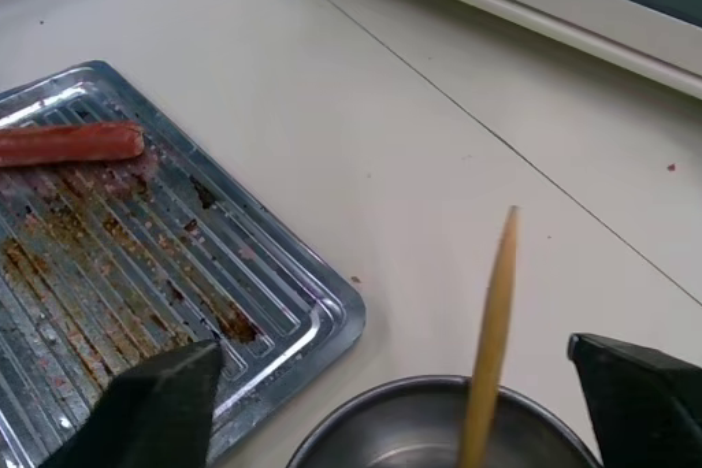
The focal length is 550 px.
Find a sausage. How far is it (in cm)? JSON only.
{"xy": [103, 141], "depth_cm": 25.0}
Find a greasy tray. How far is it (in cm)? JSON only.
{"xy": [88, 268], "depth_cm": 23.3}
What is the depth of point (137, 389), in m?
0.073
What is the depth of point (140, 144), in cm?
25.8
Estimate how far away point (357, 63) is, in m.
0.318
